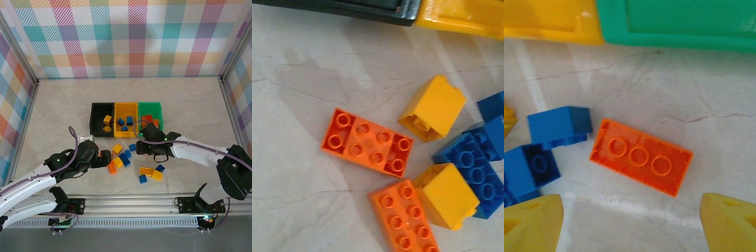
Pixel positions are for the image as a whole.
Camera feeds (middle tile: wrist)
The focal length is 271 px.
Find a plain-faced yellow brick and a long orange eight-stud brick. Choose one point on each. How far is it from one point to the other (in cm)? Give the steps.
Plain-faced yellow brick: at (445, 195), depth ≈ 19.5 cm
Long orange eight-stud brick: at (403, 225), depth ≈ 19.5 cm
Difference in the image plane ≈ 3.7 cm
Depth difference = 19.5 - 19.5 = 0.0 cm
Straight-line distance = √(difference in the image plane² + depth difference²) = √(3.7² + 0.0²) = 3.7 cm
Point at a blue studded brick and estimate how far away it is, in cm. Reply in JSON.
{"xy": [479, 174], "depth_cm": 21.9}
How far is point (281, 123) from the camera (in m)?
0.196
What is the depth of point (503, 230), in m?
0.244
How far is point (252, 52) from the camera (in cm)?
19.6
